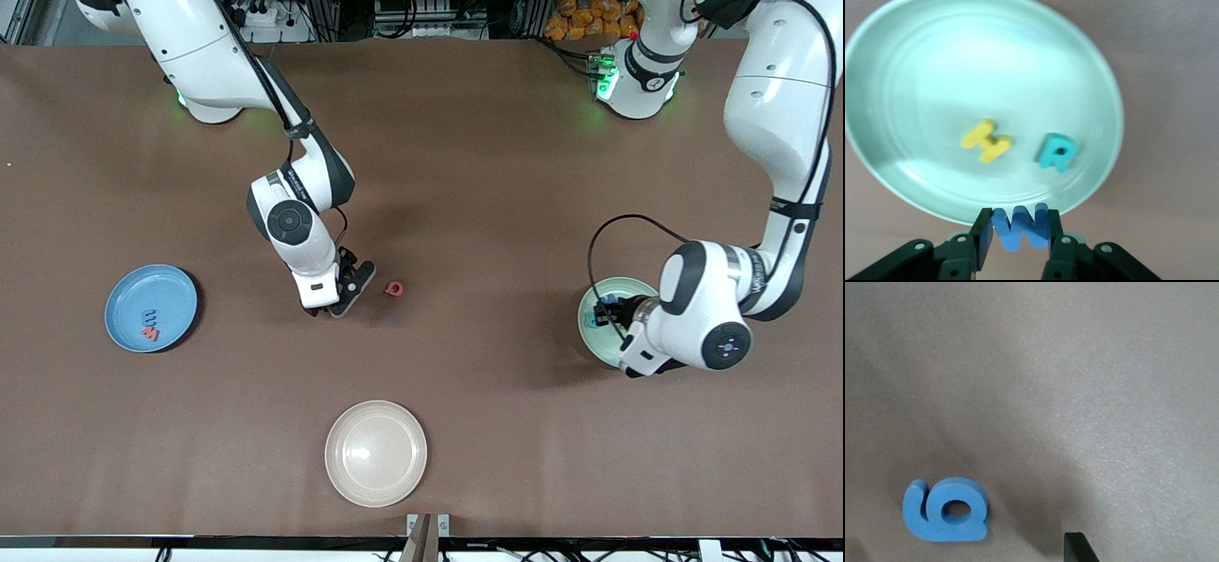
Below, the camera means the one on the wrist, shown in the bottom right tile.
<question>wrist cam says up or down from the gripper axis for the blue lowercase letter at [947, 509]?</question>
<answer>Up.</answer>
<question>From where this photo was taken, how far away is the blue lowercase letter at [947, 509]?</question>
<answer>15 cm.</answer>
